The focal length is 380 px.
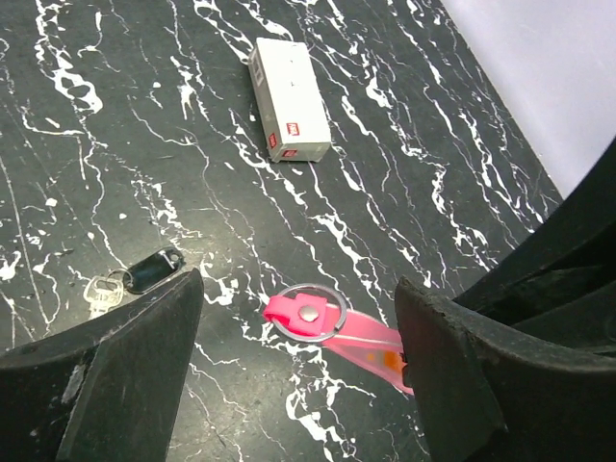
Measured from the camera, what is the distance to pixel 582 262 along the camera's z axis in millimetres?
113

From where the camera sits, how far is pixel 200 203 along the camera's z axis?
324 mm

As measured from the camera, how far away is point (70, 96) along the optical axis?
0.299m

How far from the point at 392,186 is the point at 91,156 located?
0.300 m

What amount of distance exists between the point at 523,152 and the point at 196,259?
51.5cm

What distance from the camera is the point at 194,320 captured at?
0.140 m

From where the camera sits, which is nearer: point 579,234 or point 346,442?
point 579,234

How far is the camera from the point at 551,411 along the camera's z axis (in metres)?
0.057

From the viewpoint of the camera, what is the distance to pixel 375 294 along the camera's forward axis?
381 mm

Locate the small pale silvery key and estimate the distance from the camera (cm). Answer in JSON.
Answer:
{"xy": [99, 292], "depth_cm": 27.2}

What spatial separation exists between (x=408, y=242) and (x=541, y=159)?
0.333 m

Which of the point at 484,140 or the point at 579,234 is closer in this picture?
the point at 579,234

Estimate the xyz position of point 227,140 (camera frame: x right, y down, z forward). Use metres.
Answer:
(-0.068, -0.087, 0.351)

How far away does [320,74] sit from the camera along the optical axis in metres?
0.424

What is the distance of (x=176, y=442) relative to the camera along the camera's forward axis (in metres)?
0.271

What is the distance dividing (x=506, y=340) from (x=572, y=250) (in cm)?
4.9

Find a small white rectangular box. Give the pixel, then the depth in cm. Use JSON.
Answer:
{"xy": [289, 102], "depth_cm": 35.0}

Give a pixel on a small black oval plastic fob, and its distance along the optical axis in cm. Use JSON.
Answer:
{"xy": [153, 270], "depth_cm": 29.2}

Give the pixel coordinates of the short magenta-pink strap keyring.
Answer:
(348, 335)

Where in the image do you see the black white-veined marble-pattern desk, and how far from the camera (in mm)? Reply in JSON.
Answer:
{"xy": [115, 145], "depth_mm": 305}

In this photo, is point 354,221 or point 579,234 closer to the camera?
point 579,234

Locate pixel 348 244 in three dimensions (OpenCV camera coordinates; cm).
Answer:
(4.8, 1.1, 38.2)
